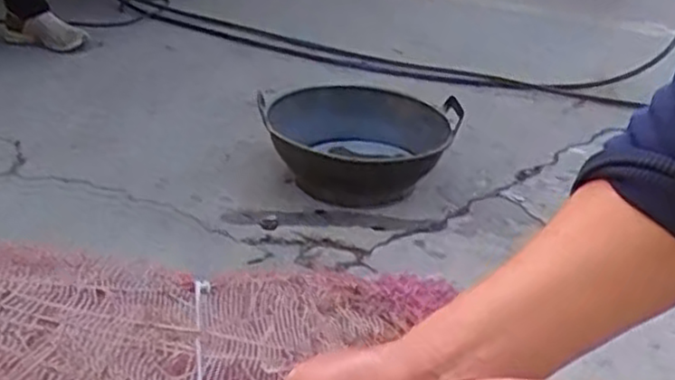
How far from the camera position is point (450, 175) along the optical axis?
1.582 meters

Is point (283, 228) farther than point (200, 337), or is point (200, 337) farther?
point (283, 228)

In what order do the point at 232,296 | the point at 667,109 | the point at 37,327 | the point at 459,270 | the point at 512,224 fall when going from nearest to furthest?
the point at 667,109 → the point at 37,327 → the point at 232,296 → the point at 459,270 → the point at 512,224

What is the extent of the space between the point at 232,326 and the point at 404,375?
532 millimetres

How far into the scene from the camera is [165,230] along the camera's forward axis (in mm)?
1204

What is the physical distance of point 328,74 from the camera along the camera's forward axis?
6.693ft

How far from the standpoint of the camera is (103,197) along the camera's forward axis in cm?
130.6

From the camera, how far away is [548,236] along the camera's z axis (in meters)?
0.392

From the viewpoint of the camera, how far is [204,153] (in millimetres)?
1571

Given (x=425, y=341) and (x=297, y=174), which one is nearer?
(x=425, y=341)

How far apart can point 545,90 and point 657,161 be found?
169.6 cm

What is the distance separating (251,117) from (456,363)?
1422 mm

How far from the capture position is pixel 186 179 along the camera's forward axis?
4.711ft

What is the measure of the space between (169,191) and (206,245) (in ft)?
0.727

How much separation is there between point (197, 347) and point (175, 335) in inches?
1.18

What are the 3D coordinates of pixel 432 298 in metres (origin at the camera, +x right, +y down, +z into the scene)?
(0.134, 0.153, 1.025)

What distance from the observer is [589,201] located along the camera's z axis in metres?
0.385

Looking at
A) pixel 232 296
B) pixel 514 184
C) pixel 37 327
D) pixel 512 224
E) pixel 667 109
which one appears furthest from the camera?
pixel 514 184

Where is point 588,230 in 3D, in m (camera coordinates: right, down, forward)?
(0.131, 0.021, 0.378)

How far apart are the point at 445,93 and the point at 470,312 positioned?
1.635 meters

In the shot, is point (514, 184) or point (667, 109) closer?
point (667, 109)

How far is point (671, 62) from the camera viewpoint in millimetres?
2022

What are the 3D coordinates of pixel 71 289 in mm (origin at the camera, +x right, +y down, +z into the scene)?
(-302, 113, 822)
